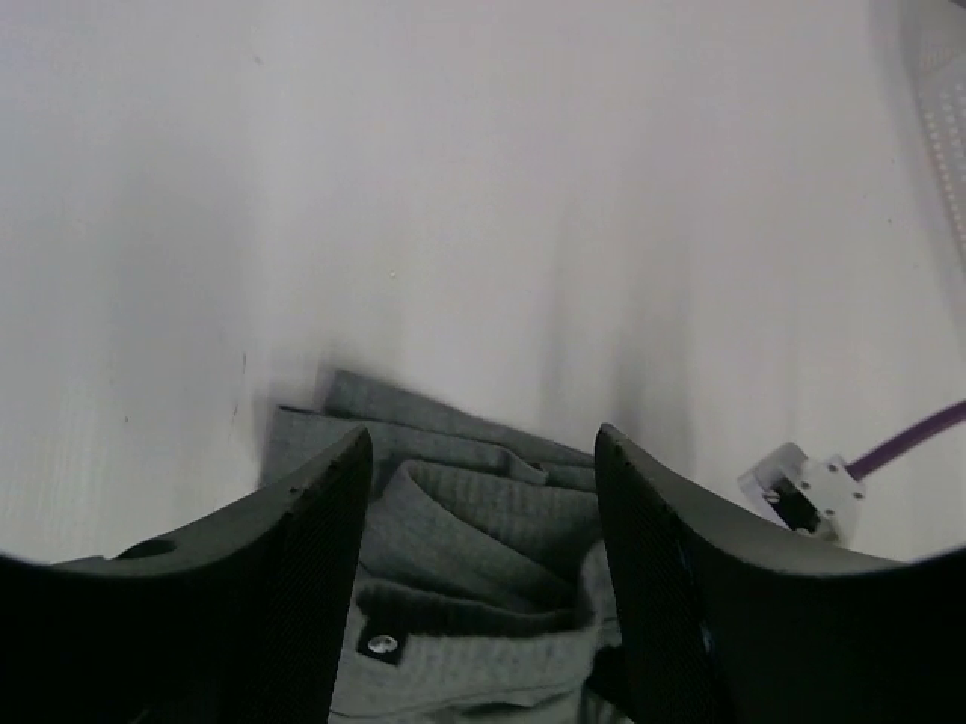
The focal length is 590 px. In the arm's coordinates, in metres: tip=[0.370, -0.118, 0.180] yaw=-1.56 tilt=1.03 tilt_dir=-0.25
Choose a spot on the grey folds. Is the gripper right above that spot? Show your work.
Grey folds: at (453, 528)
Where the gripper would land: (356, 429)
Error right in the image ~ 0.045 m
Error up in the image ~ -0.049 m
Image right, in the arm's axes = (cos(yaw), sin(yaw)) = (cos(-1.56), sin(-1.56)) = (0.011, -1.000)
Image up, in the arm's axes = (-sin(yaw), cos(yaw)) = (1.000, 0.011)
Move = error right * image right + error up * image up = 0.045 * (0.011, -1.000) + (-0.049) * (1.000, 0.011) = (-0.049, -0.046) m
New position = tip + move = (0.370, -0.118) + (-0.049, -0.046) = (0.321, -0.164) m
Length of the move = sqrt((-0.049)**2 + (-0.046)**2) = 0.067 m
Lined up (within 0.02 m)? 0.067 >= 0.02, so no
